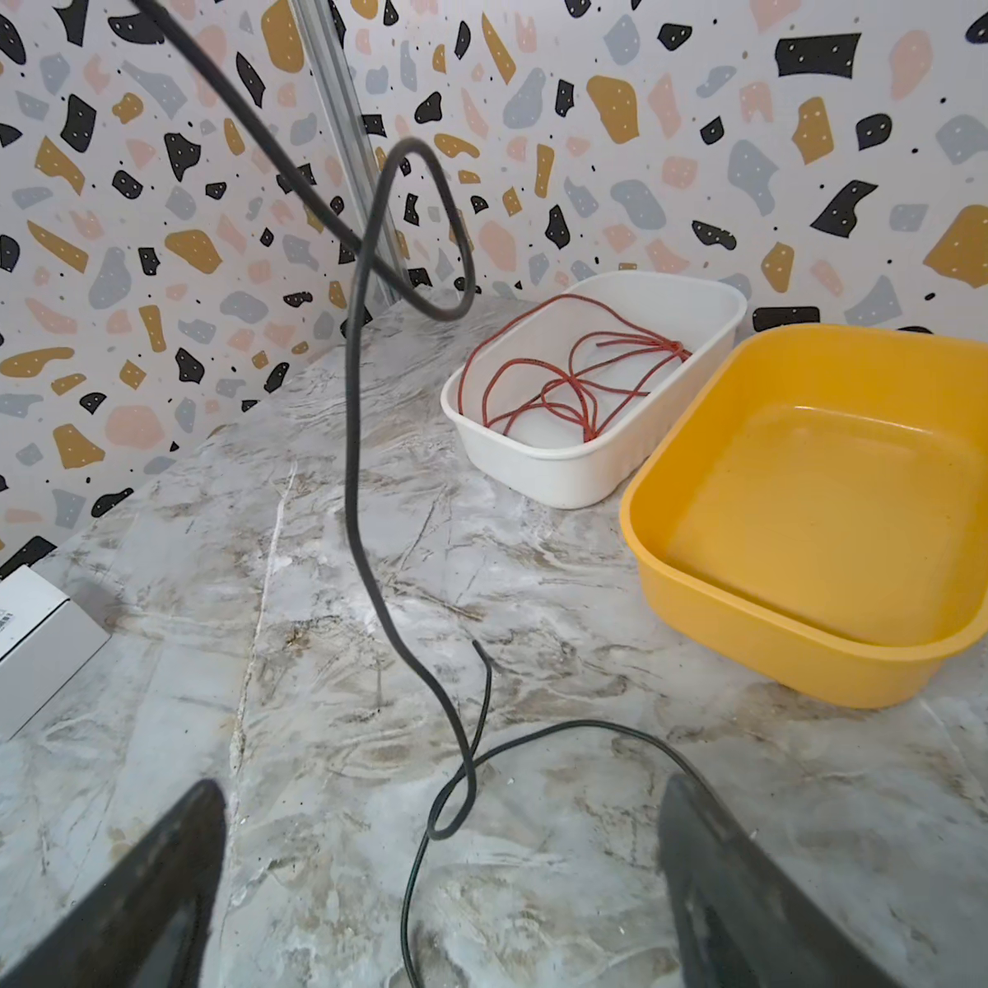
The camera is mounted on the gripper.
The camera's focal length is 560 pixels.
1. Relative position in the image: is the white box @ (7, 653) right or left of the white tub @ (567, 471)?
left
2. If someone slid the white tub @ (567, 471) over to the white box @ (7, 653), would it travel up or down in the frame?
down
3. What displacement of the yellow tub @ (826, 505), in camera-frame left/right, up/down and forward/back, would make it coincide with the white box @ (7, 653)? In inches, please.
left: 21.9, then down: 3.9, then forward: 1.6
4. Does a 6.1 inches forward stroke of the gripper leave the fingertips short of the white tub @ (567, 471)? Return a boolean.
true
